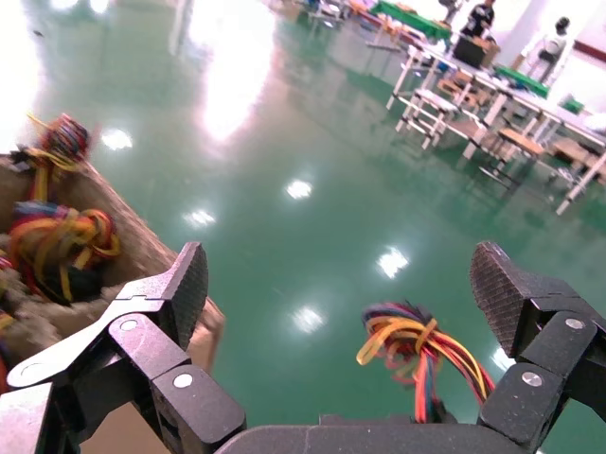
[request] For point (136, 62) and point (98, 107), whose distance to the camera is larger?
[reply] point (136, 62)
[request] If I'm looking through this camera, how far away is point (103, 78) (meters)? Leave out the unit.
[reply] 2.49
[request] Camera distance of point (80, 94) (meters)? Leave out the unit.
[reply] 2.28
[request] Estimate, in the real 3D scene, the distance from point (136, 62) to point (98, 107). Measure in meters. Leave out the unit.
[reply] 0.70
